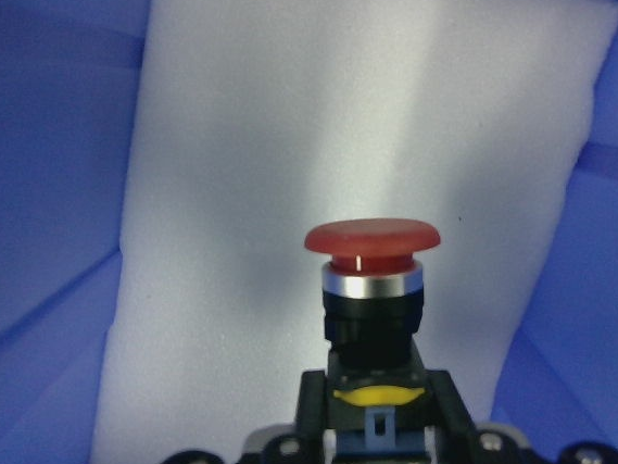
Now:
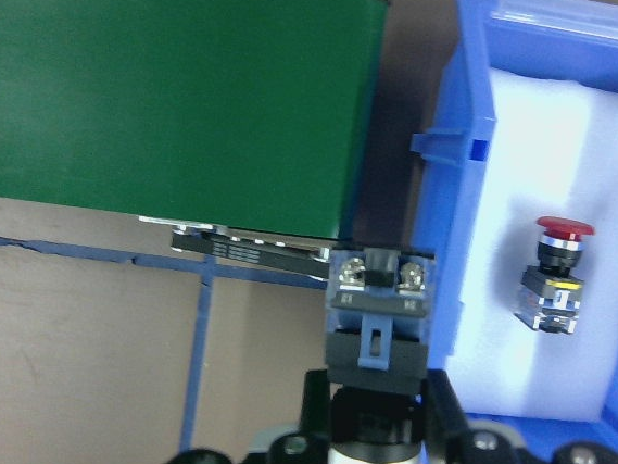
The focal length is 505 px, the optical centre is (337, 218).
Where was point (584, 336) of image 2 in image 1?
hidden
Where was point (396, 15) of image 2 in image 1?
out of view
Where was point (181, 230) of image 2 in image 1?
out of view
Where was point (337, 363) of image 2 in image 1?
moved
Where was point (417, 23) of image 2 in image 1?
out of view
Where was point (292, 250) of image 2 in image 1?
out of view
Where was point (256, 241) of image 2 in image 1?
out of view
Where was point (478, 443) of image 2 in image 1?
on the gripper
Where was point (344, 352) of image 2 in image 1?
moved
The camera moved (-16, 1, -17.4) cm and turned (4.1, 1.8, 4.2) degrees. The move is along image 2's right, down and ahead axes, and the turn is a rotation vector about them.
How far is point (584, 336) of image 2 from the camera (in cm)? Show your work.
Match in image 1: hidden, so can't triangulate
Depth ≈ 40.5 cm
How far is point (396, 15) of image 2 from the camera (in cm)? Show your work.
Match in image 1: out of view, so can't triangulate
Depth ≈ 37.1 cm
